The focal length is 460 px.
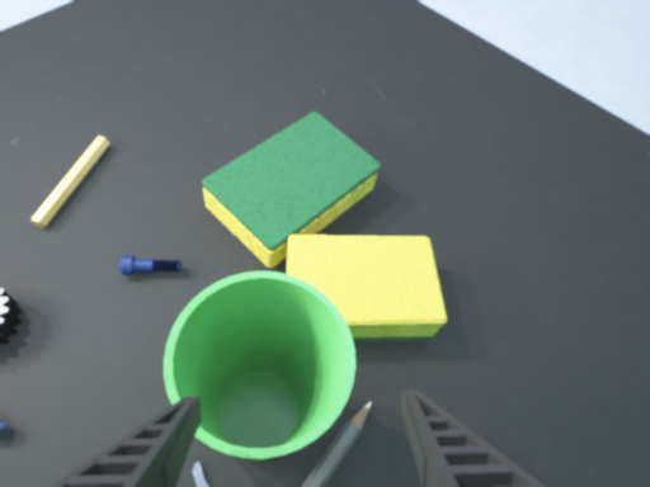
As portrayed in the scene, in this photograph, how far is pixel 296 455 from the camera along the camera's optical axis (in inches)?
9.91

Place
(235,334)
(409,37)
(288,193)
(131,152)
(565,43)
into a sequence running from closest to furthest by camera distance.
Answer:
(235,334) < (288,193) < (131,152) < (409,37) < (565,43)

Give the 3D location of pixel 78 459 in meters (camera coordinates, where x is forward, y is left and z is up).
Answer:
(0.237, 0.126, -0.111)

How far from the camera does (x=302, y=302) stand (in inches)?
7.83

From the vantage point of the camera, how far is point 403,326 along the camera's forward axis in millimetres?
272

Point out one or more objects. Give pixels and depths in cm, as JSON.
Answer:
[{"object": "sponge", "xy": [373, 283], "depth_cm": 27.7}, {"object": "pencil", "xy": [337, 450], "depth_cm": 24.8}, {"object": "cup", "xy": [260, 363], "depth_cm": 26.0}, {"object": "bolt", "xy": [147, 265], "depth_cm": 28.7}]

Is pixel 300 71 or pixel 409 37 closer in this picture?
pixel 300 71

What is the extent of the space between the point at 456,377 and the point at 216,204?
18.9cm

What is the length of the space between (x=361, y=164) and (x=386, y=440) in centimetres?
18.1

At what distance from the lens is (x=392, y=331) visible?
0.913 feet

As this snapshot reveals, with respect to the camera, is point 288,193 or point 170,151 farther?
point 170,151

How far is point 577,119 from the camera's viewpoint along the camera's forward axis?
16.96 inches

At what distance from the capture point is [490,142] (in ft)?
1.310

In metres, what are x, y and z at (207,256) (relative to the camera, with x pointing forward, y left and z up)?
(0.306, 0.078, -0.009)

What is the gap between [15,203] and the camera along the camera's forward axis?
30.8 cm

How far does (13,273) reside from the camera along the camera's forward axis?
28.3cm

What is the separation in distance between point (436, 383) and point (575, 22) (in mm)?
2124

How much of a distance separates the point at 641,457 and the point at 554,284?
0.115 metres
